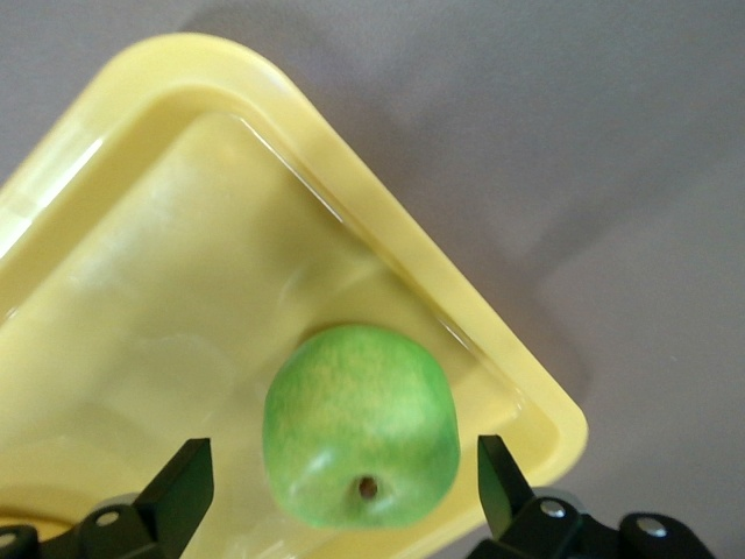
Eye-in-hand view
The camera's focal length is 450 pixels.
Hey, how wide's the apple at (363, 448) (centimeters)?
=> around 7.5 centimeters
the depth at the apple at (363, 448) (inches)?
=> around 6.1 inches
